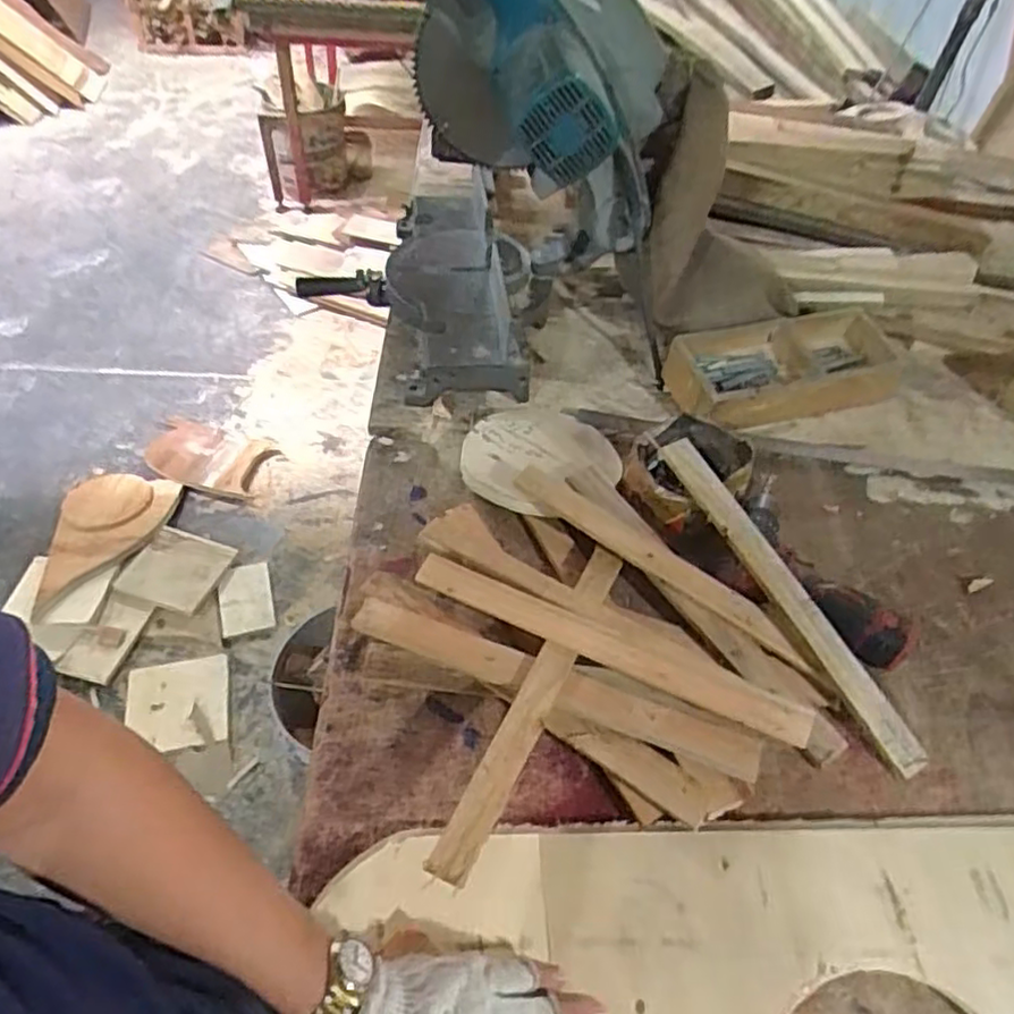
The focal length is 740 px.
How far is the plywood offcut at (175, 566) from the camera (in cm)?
166.4
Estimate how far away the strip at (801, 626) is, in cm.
70.6
